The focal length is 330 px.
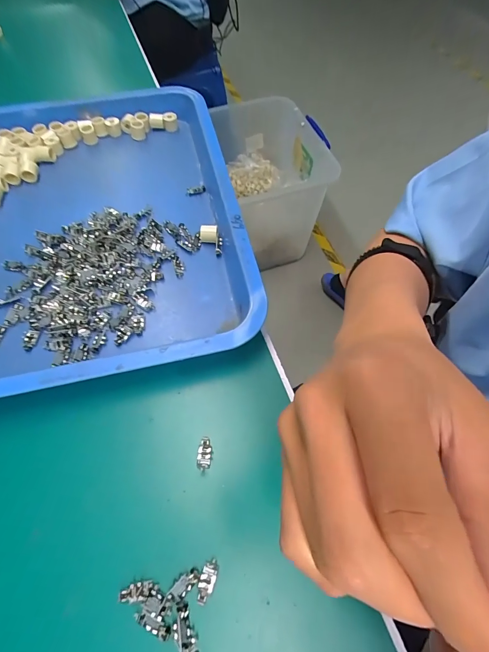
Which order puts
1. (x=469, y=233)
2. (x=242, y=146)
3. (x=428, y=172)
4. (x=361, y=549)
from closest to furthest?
(x=361, y=549)
(x=469, y=233)
(x=428, y=172)
(x=242, y=146)

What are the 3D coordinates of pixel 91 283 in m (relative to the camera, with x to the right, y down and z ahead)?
(-0.161, -0.045, 0.348)

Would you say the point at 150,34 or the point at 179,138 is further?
the point at 150,34

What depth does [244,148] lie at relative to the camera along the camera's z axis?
1.36 m

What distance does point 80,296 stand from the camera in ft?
1.12

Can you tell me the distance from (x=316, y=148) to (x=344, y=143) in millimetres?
90

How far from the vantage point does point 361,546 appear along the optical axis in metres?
0.09

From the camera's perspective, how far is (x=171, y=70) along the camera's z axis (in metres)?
1.20

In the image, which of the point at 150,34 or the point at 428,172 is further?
the point at 150,34

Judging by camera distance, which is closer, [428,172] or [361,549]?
[361,549]

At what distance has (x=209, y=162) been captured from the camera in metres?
0.43

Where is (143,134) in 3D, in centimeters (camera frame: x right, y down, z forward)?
(-14.8, -28.1, 48.5)

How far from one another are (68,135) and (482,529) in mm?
590

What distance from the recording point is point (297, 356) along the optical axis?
112.0cm

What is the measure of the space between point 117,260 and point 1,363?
0.15 metres

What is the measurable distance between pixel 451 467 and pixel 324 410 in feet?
0.16

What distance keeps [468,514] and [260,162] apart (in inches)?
56.05

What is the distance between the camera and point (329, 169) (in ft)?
3.68

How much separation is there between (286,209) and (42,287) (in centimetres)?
79.1

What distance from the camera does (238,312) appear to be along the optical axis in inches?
13.40

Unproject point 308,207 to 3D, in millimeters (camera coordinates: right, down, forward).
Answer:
(193, -361, 1005)

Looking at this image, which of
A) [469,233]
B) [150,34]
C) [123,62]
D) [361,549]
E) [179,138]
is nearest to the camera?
[361,549]

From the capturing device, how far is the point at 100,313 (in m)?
0.34
